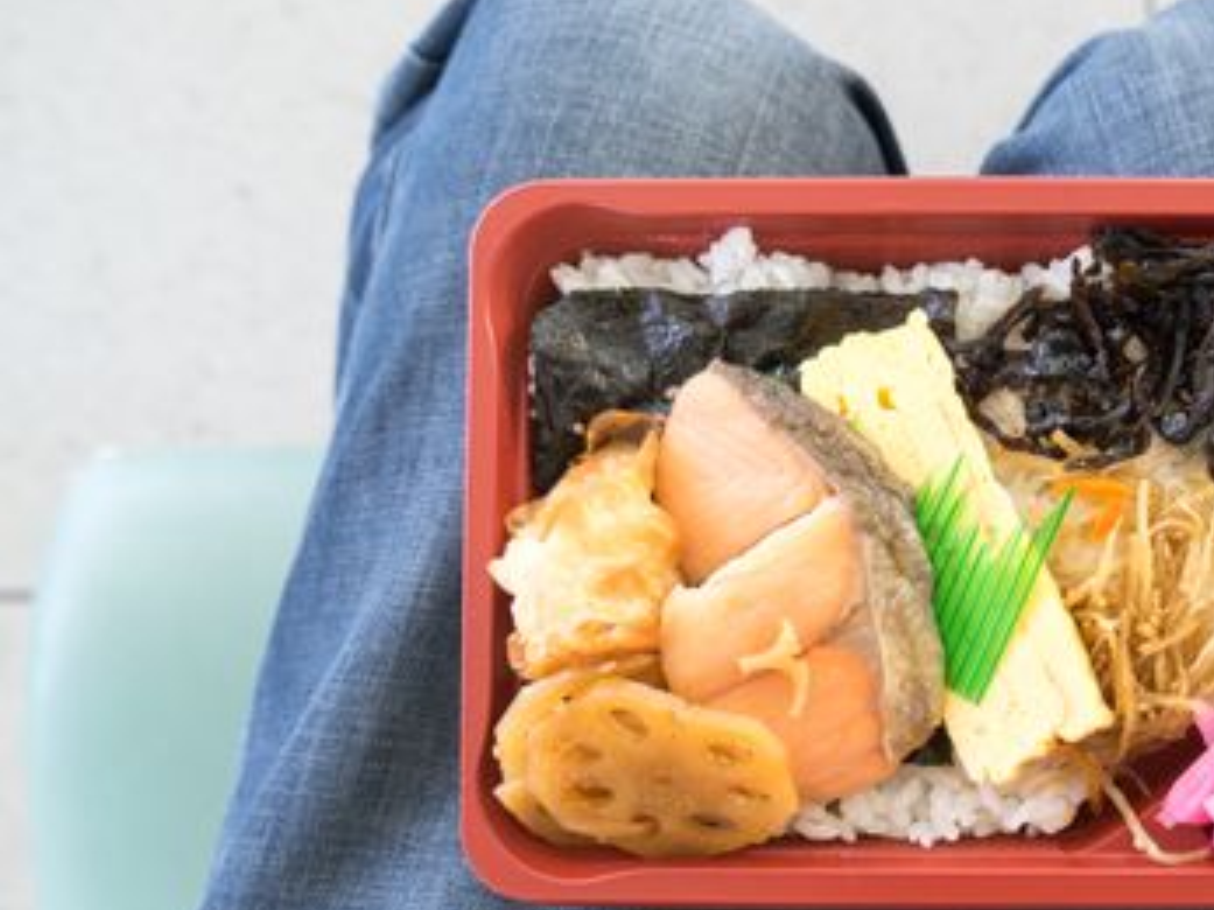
The red plastic bento tray seen at x=998, y=243 and the green plastic leaf garnish seen at x=977, y=579: distance?
Options: 13.8 cm | 6.9 cm
6.9 cm
Compute the depth of the green plastic leaf garnish in camera coordinates.
Options: 48.1 cm | 86.8 cm
48.1 cm
distance from camera to the red plastic bento tray?
Options: 24.8 cm | 101.3 cm | 12.3 cm | 50.1 cm
50.1 cm
The surface at x=914, y=246: more than 20 cm from the lens or not?
Options: Yes | No
Yes
